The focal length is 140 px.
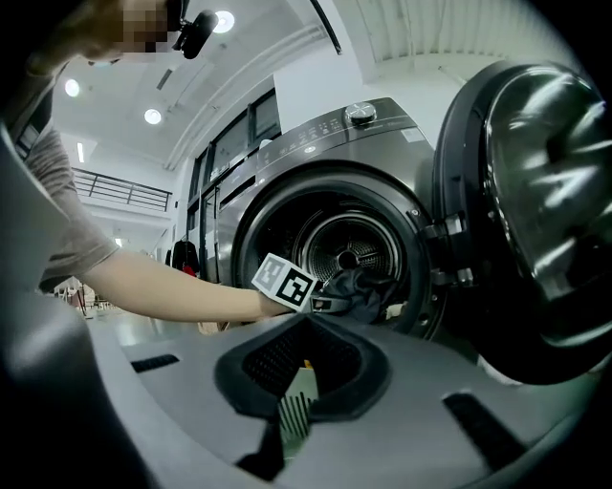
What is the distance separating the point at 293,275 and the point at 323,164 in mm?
222

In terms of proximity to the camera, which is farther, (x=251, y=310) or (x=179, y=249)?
(x=179, y=249)

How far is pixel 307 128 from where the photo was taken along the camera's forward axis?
0.961ft

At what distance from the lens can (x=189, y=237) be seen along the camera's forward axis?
10.224 feet

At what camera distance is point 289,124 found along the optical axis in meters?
1.491

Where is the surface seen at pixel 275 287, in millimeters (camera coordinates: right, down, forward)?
(-47, 71, 214)

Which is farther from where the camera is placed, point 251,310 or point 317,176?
point 317,176

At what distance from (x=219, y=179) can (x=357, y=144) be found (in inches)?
125.30

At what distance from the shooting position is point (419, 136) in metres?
0.194

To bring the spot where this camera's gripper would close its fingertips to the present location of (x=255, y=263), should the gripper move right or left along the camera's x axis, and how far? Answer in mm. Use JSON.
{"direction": "left", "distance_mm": 133}

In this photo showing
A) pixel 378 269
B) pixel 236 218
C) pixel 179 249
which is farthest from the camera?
pixel 179 249

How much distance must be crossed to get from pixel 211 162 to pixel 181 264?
2.729 metres

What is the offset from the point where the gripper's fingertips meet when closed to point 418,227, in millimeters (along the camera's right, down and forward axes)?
(186, -74, 90)

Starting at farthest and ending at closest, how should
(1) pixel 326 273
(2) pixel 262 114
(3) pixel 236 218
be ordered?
(2) pixel 262 114 > (1) pixel 326 273 > (3) pixel 236 218

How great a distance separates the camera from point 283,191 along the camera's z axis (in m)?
0.319

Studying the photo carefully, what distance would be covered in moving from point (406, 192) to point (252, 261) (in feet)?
1.248

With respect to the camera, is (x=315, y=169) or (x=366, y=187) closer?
(x=366, y=187)

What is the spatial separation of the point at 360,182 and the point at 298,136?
0.633 feet

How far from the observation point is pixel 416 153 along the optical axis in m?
0.195

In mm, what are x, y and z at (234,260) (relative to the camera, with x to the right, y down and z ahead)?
(-195, 52, 366)

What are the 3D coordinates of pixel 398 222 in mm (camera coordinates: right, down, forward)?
(153, -32, 216)

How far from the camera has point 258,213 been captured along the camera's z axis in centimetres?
34.9

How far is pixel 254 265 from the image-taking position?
1.252 feet

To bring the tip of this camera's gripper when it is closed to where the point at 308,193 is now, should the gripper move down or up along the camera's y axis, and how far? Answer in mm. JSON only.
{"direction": "up", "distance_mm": 154}

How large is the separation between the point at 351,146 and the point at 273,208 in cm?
21.5

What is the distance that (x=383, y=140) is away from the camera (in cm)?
21.9

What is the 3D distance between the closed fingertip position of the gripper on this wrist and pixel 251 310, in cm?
16.4
